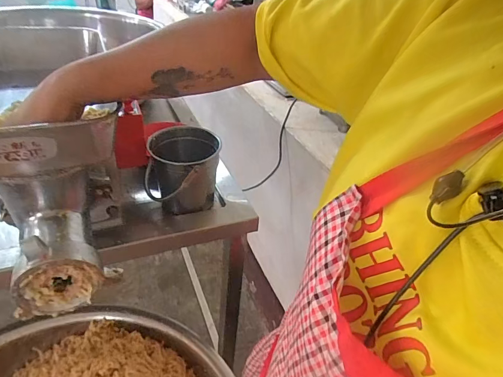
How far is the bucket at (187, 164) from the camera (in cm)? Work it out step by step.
Edges: (182, 125), (182, 214)
Physical size ≈ 17.2 cm
Size in the image = 214 − 125 = 89 px
Focal length ≈ 340 px
Depth = focal length × physical size / size in the image = 340 × 17.2 / 89 = 65.7 cm
